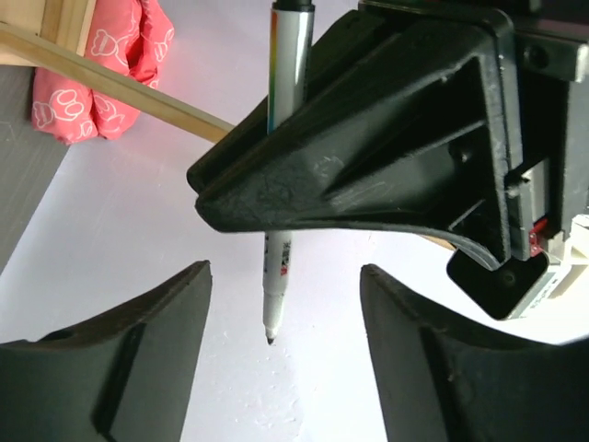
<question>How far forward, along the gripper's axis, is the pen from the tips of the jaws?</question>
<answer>0.011 metres</answer>
